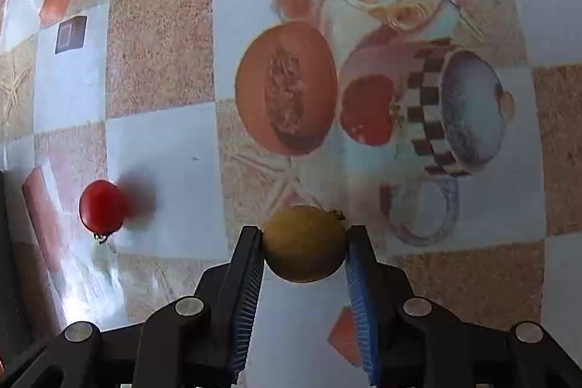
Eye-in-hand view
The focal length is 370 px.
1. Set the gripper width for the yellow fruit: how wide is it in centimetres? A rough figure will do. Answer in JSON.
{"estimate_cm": 3}
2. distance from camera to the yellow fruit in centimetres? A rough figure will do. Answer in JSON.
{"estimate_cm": 11}
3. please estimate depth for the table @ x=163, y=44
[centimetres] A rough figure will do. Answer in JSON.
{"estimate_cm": 16}
